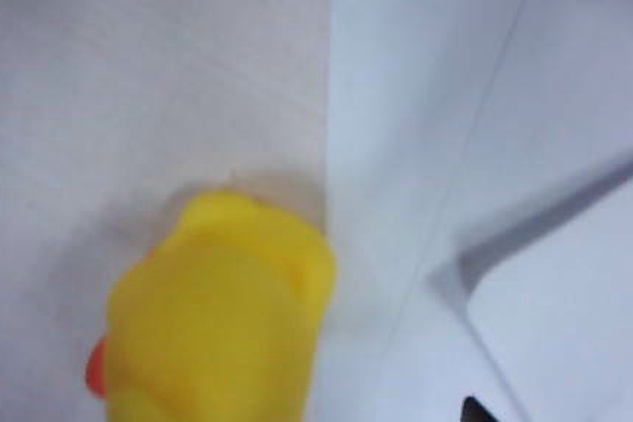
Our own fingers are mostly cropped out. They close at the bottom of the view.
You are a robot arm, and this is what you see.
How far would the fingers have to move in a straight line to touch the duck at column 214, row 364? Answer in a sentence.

From the end effector fingertips to the duck at column 214, row 364 it is 0.006 m.

